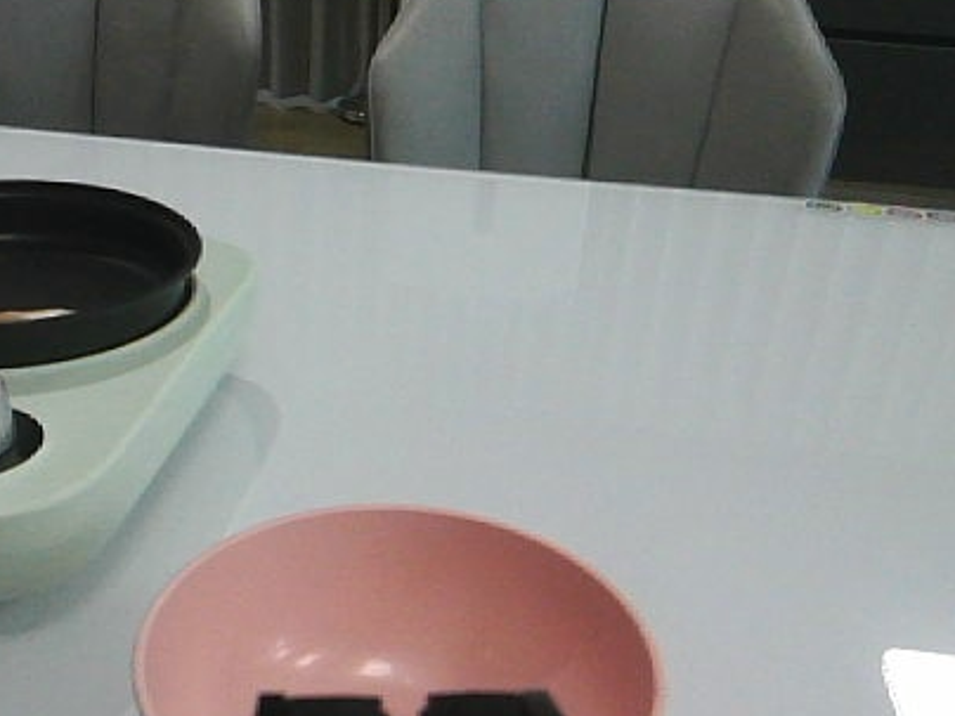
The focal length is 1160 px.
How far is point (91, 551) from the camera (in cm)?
38.1
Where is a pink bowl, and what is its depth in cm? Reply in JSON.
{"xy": [403, 606], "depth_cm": 37.0}
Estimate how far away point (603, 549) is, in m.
0.454
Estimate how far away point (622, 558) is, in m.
0.448
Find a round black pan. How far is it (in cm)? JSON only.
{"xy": [20, 244], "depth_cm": 54.4}
